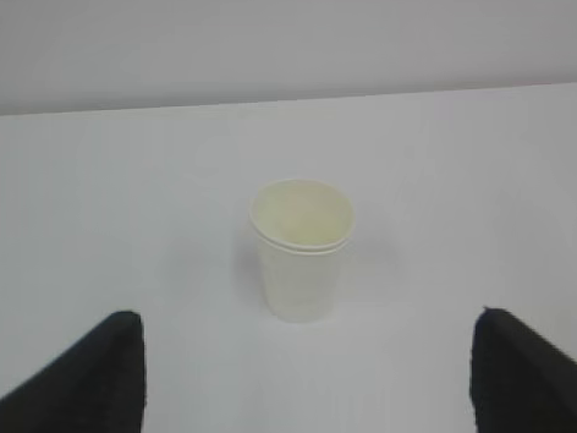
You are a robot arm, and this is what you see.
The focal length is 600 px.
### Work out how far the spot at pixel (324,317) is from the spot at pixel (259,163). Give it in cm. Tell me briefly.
About 19.8 cm apart.

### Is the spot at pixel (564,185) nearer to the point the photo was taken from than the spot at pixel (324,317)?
no

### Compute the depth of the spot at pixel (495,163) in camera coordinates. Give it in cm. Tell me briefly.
About 59.2 cm.

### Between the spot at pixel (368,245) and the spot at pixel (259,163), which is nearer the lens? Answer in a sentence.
Pretty sure it's the spot at pixel (368,245).

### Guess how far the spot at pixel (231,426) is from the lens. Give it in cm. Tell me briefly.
38.3 cm, roughly.

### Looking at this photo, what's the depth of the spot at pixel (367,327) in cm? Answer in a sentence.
That's 44.3 cm.

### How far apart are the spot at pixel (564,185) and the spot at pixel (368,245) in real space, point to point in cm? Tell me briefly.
21.0 cm or so.

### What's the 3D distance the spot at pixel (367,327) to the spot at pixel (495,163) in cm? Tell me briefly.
24.8 cm

